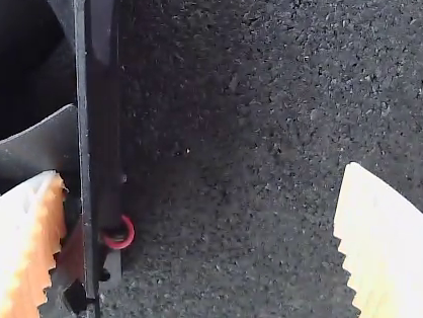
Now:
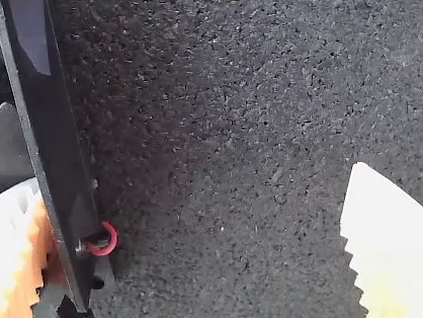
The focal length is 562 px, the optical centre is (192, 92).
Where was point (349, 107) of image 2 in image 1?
out of view
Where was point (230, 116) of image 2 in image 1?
[170, 25]
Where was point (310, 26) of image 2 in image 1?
out of view
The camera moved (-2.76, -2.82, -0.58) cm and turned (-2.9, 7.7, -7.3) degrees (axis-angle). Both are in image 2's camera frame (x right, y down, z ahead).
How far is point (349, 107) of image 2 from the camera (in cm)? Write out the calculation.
Same point in image 1: out of view, so can't triangulate
Depth ≈ 12.7 cm
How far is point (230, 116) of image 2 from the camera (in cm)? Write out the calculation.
Same point in image 1: (170, 25)
Lens distortion: small
Corrected for the turn = (170, 25) rotated by (2.9, -7.7, 7.3) degrees = (104, -12)
Parallax in y = -12 − 116 = -128 px
Pixels from centre = -12 − 92 = -104 px
Depth = (focal length × move down − pixels from centre × move ahead) ÷ parallax = (562 × (-2.82) − (-104) × (-0.58)) ÷ (-128) = (-1584.84 − 60.32) ÷ (-128) = -1645.16 ÷ (-128) = 12.9 cm
